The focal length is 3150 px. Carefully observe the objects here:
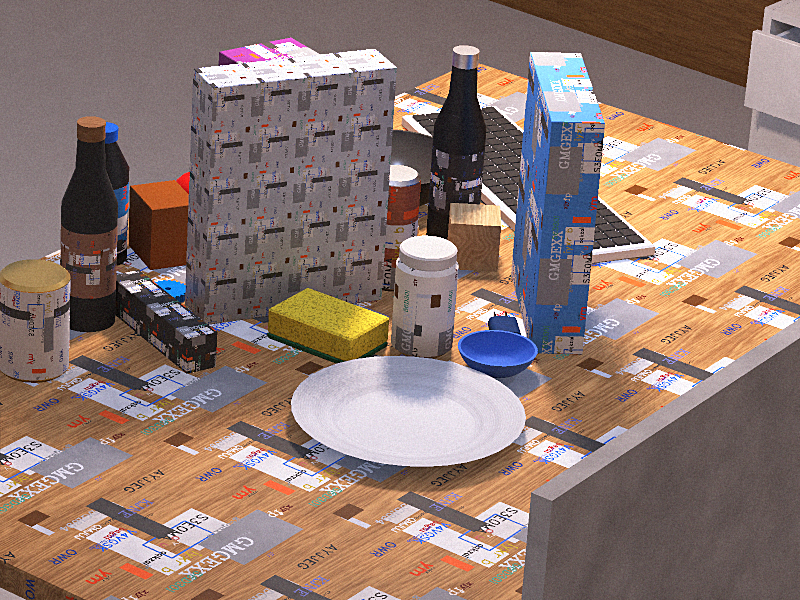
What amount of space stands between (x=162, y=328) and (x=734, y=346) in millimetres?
626

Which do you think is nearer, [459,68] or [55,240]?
[459,68]

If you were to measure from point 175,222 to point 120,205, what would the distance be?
0.210ft

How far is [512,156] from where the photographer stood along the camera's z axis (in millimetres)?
3827

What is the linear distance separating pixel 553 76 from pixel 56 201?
2427 millimetres

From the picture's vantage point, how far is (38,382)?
325.3 centimetres

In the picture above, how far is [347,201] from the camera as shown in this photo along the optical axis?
3.406 m

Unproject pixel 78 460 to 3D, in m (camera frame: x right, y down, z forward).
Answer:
(-0.318, 0.159, 3.111)

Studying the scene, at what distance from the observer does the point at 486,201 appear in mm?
3726

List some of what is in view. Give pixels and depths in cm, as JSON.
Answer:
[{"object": "can", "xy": [34, 320], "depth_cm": 321.7}]

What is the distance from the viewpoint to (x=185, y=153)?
5.909m

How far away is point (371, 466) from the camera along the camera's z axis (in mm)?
3137

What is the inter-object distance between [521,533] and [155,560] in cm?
35.8

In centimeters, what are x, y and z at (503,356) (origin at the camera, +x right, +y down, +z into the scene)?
(11.1, 6.0, 336.3)

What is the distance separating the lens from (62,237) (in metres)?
3.334

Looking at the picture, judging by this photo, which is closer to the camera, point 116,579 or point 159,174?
point 116,579

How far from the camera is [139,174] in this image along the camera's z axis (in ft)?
19.057

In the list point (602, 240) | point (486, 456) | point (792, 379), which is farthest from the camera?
point (602, 240)
